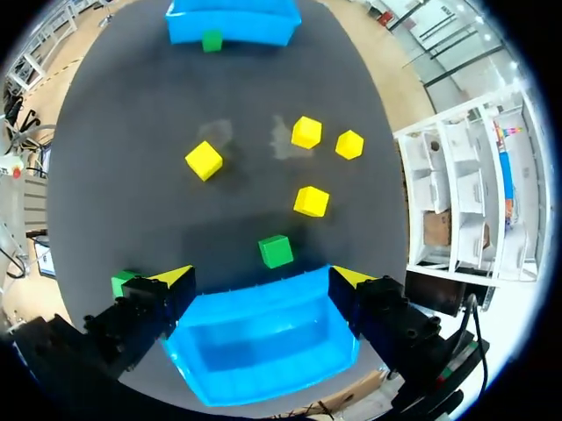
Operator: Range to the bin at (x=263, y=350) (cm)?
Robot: 21.5 centimeters.
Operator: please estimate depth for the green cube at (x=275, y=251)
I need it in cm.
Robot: It's about 20.3 centimeters away.
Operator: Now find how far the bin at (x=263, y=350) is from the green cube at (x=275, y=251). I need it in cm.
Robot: It's about 16.7 centimeters.
